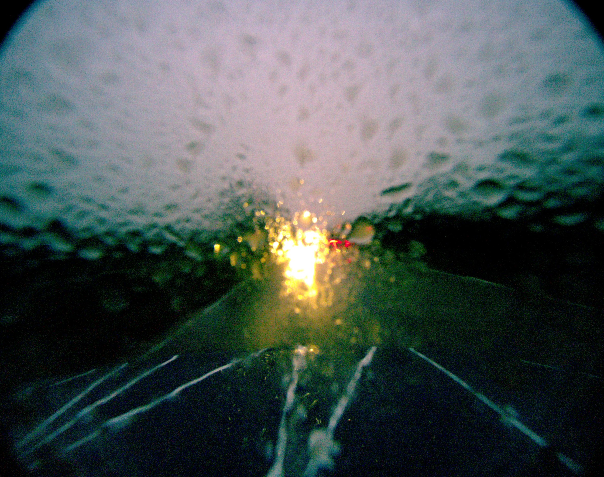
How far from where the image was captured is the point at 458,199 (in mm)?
20200

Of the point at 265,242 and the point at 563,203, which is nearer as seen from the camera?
the point at 563,203

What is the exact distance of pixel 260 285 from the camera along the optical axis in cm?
781

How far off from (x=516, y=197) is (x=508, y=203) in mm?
396

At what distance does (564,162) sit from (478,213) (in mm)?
3745

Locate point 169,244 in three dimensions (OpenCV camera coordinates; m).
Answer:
(-18.84, 0.49, 29.92)

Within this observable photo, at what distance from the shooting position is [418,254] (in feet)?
54.9

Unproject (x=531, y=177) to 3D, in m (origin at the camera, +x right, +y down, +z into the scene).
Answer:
(10.82, -2.98, 10.04)

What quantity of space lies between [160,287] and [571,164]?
789 inches

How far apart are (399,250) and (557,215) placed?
1184cm

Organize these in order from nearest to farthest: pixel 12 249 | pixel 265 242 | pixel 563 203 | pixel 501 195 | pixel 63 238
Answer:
pixel 63 238, pixel 563 203, pixel 501 195, pixel 12 249, pixel 265 242

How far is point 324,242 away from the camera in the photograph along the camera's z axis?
4772cm

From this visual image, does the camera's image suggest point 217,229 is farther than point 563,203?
Yes

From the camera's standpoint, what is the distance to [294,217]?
49.2 m

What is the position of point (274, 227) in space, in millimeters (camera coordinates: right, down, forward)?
(-6385, -2924, 47766)

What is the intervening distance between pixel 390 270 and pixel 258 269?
735 centimetres

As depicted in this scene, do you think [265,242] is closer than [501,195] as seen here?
No

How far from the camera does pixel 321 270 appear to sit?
10641 millimetres

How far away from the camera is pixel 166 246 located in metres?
29.5

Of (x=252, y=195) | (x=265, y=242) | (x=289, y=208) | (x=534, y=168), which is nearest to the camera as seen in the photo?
(x=534, y=168)

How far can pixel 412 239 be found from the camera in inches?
796

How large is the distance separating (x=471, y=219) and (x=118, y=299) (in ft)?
59.3

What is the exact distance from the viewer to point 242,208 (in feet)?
79.2
